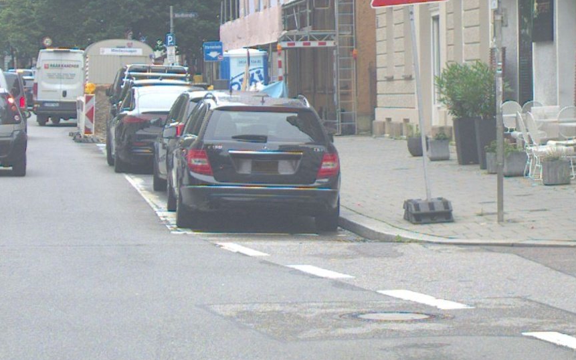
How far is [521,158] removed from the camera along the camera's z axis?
1317 inches

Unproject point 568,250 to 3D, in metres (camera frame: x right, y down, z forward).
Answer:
(2.54, 0.63, 20.91)

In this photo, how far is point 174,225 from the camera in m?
25.1

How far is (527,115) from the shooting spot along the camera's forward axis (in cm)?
3778

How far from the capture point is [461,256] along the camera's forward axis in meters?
20.6

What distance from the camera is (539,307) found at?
15641mm

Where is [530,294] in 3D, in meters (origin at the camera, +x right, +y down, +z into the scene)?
(1.76, 0.82, 16.69)

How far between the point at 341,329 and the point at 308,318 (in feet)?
1.96

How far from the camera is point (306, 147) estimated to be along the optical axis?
24085 mm

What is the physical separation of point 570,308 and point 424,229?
8027 millimetres

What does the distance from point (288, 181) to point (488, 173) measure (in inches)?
402

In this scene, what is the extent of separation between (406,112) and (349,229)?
30.1 meters

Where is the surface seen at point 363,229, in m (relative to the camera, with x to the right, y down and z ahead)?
(0.83, 0.54, 25.25)

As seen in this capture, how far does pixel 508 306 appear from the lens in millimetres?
15730

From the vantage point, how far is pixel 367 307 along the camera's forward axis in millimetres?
15775

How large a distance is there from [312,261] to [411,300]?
3990mm

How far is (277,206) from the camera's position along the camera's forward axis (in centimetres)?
2414
